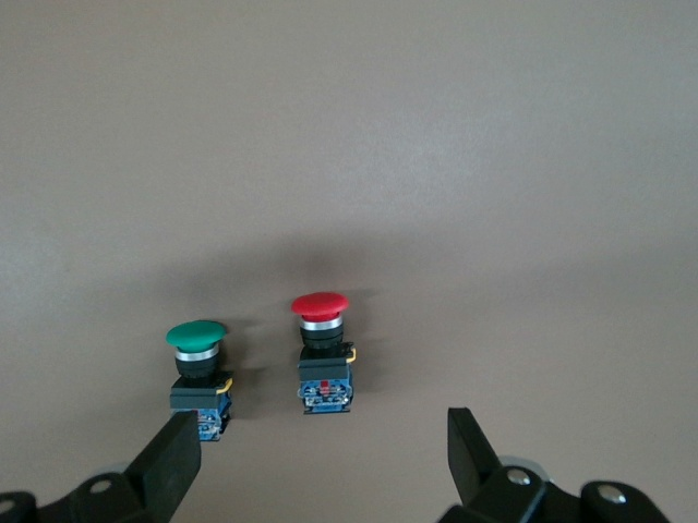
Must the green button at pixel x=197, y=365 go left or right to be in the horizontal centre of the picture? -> Right.
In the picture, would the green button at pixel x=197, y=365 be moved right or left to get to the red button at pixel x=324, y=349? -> Right.
